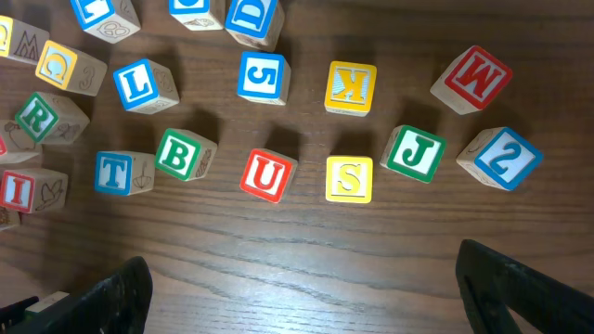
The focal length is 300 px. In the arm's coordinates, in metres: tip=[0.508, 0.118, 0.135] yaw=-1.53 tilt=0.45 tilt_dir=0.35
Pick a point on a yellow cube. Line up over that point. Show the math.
Yellow cube: at (349, 170)
Spot straight below the gripper: (320, 211)
Gap right in the image ~ 0.020 m
Gap up in the image ~ 0.032 m
Image right, in the arm's axes = (cos(yaw), sin(yaw)) = (cos(-1.53), sin(-1.53)) = (0.041, -0.999)
Image up, in the arm's axes = (-sin(yaw), cos(yaw)) = (0.999, 0.041)
Move = gap right * image right + gap up * image up = 0.020 * (0.041, -0.999) + 0.032 * (0.999, 0.041) = (0.033, -0.019) m
New position = tip + move = (0.508, 0.118) + (0.033, -0.019) = (0.541, 0.099) m
Distance to move = sqrt(0.033**2 + (-0.019)**2) = 0.038 m
Lined up before the move (within 0.02 m)? 0.038 >= 0.02, so no
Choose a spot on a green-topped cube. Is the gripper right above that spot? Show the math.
Green-topped cube: at (187, 151)
Spot straight below the gripper: (320, 211)
Gap right in the image ~ -0.093 m
Gap up in the image ~ 0.044 m
Image right, in the arm's axes = (cos(yaw), sin(yaw)) = (cos(-1.53), sin(-1.53)) = (0.041, -0.999)
Image up, in the arm's axes = (-sin(yaw), cos(yaw)) = (0.999, 0.041)
Move = gap right * image right + gap up * image up = -0.093 * (0.041, -0.999) + 0.044 * (0.999, 0.041) = (0.040, 0.095) m
New position = tip + move = (0.508, 0.118) + (0.040, 0.095) = (0.548, 0.213) m
Distance to move = sqrt(0.040**2 + 0.095**2) = 0.103 m
Lined up (within 0.02 m)? 0.103 >= 0.02, so no
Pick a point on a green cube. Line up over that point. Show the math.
Green cube: at (413, 153)
Spot straight below the gripper: (320, 211)
Gap right in the image ~ 0.061 m
Gap up in the image ~ 0.043 m
Image right, in the arm's axes = (cos(yaw), sin(yaw)) = (cos(-1.53), sin(-1.53)) = (0.041, -0.999)
Image up, in the arm's axes = (-sin(yaw), cos(yaw)) = (0.999, 0.041)
Move = gap right * image right + gap up * image up = 0.061 * (0.041, -0.999) + 0.043 * (0.999, 0.041) = (0.045, -0.059) m
New position = tip + move = (0.508, 0.118) + (0.045, -0.059) = (0.553, 0.059) m
Distance to move = sqrt(0.045**2 + (-0.059)**2) = 0.074 m
Lined up before the move (within 0.02 m)? 0.074 >= 0.02, so no
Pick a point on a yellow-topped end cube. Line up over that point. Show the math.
Yellow-topped end cube: at (57, 64)
Spot straight below the gripper: (320, 211)
Gap right in the image ~ -0.198 m
Gap up in the image ~ 0.110 m
Image right, in the arm's axes = (cos(yaw), sin(yaw)) = (cos(-1.53), sin(-1.53)) = (0.041, -0.999)
Image up, in the arm's axes = (-sin(yaw), cos(yaw)) = (0.999, 0.041)
Move = gap right * image right + gap up * image up = -0.198 * (0.041, -0.999) + 0.110 * (0.999, 0.041) = (0.102, 0.202) m
New position = tip + move = (0.508, 0.118) + (0.102, 0.202) = (0.610, 0.320) m
Distance to move = sqrt(0.102**2 + 0.202**2) = 0.226 m
Lined up before the move (within 0.02 m)? 0.226 >= 0.02, so no
